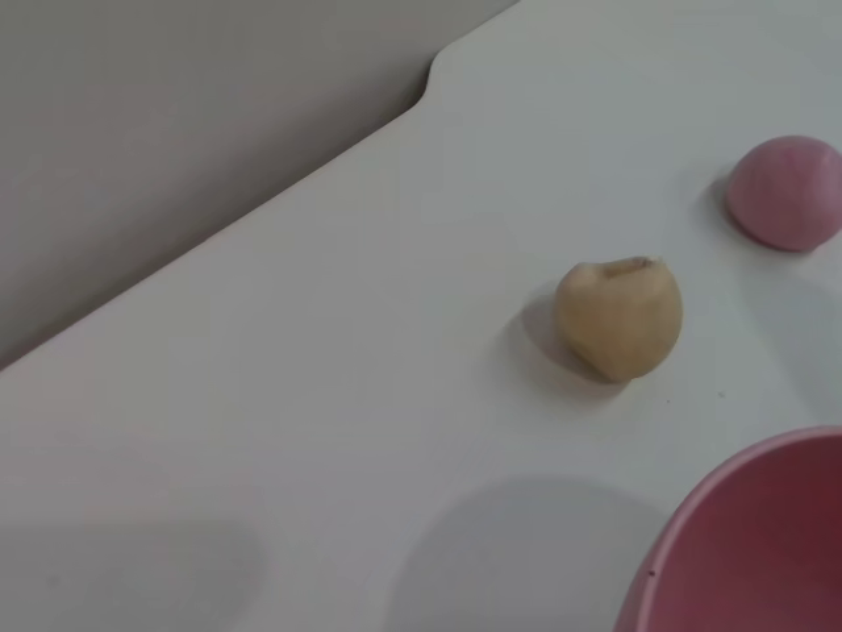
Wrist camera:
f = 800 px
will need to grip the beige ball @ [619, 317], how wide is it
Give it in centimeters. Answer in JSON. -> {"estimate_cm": 5.6}
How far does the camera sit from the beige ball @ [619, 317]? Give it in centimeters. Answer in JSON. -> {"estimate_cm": 34.6}
